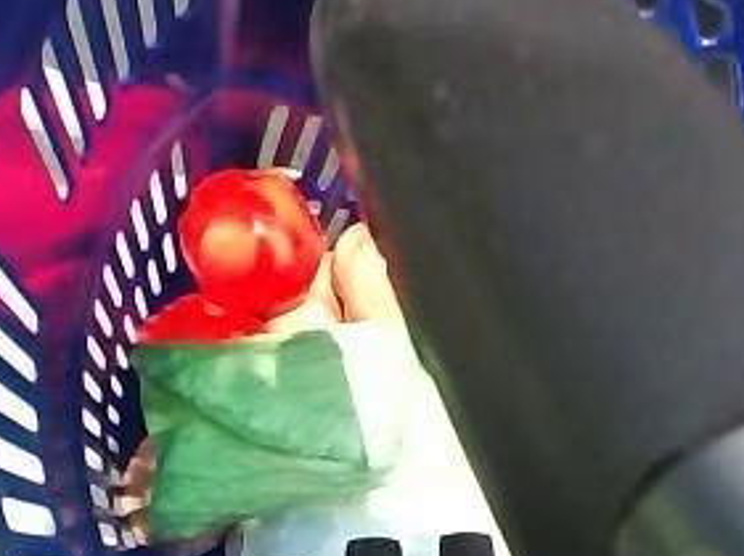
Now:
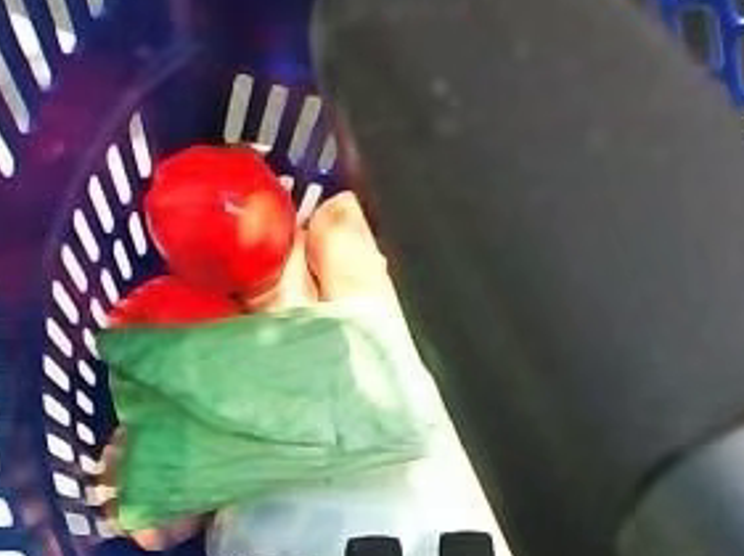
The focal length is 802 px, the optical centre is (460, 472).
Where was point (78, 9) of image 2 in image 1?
[134, 44]
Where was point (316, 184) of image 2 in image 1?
[343, 209]
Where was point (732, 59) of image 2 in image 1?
out of view
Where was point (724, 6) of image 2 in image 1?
out of view
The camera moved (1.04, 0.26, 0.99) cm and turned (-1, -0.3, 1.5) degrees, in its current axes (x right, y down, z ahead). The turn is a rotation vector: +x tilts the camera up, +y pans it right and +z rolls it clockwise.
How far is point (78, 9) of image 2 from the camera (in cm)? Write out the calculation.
In image 1: (134, 44)
Lens distortion: small
Without the rotation = (134, 44) rotated by (1, 0.3, -1.5) degrees = (124, 36)
Disparity in x = 124 − 78 = 46 px
Pixels from centre = 124 − 460 = -336 px
Depth = (focal length × move right − pixels from centre × move ahead) ÷ disparity = (802 × 1.04 − (-336) × 0.99) ÷ 46 = (834.08 − (-332.64)) ÷ 46 = 1166.72 ÷ 46 = 25.4 cm
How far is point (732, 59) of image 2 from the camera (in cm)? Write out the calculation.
In image 1: out of view, so can't triangulate
Depth ≈ 32.1 cm
